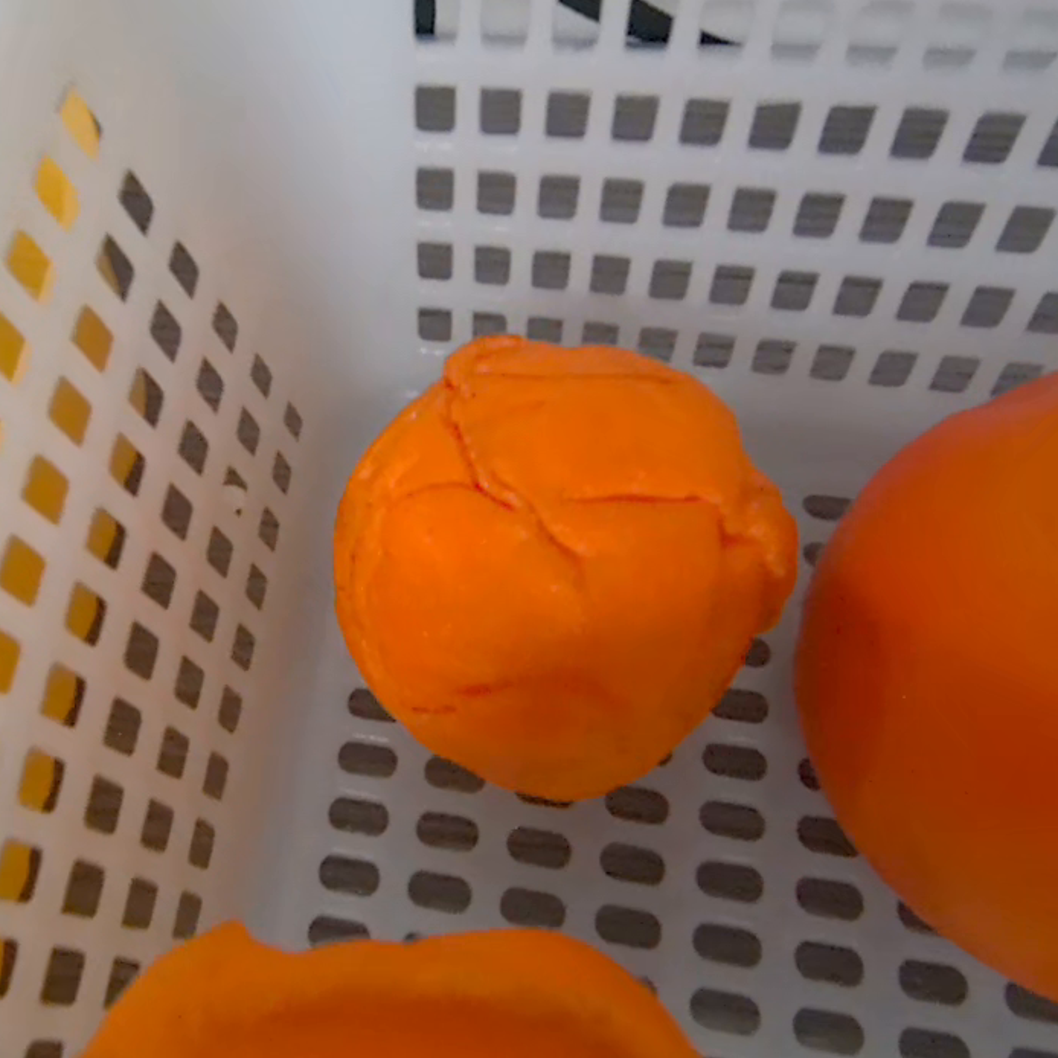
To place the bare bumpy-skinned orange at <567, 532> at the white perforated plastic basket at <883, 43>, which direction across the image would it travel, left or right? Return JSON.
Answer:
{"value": "right"}
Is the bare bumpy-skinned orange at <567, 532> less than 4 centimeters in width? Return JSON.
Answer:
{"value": false}
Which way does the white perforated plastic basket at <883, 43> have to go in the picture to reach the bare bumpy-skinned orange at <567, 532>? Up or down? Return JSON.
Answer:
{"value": "down"}
